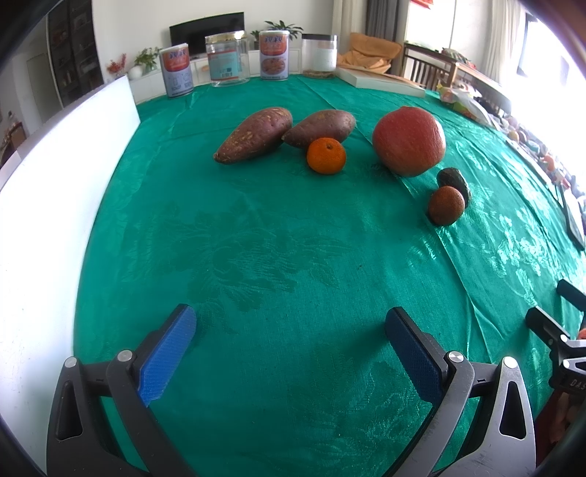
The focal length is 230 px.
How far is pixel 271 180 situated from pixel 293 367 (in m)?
0.138

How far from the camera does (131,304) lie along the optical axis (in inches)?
4.42

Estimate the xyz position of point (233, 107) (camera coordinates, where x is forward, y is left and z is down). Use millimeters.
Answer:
(291, 87, -205)

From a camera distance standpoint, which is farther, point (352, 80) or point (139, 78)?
point (139, 78)

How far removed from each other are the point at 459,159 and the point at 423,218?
16.8 cm

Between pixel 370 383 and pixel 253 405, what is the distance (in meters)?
0.058

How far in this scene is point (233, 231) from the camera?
5.80 inches

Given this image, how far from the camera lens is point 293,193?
0.169 m

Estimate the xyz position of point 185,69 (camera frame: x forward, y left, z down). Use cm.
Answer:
(32.9, 21.8, -36.2)

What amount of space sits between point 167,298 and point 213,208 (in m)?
0.074

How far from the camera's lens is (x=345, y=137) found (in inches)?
7.57

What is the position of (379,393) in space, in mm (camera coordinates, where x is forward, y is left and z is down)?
(88, -45, 74)

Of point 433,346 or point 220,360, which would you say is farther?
point 220,360

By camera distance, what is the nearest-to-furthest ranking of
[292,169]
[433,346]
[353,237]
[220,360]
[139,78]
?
[433,346] < [220,360] < [353,237] < [292,169] < [139,78]

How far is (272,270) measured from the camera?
0.428 ft

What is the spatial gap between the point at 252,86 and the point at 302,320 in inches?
17.63

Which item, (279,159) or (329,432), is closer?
(329,432)

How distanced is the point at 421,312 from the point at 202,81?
0.594 m

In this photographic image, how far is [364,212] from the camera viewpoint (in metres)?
0.159

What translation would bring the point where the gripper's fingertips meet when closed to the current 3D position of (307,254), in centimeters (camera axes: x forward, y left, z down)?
(0.7, -1.1, -2.8)

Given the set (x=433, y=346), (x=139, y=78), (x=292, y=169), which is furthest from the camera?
(x=139, y=78)

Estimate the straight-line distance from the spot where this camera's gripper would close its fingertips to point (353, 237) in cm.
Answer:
5.9

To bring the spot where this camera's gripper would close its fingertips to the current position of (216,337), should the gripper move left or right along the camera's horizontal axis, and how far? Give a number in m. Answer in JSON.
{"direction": "left", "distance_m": 0.038}

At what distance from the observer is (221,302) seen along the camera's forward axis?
118 mm

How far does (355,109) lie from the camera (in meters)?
0.291

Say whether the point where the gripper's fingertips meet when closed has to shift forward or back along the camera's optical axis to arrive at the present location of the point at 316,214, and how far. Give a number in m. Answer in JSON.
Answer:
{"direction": "forward", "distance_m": 0.027}

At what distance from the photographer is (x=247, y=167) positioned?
0.190 m
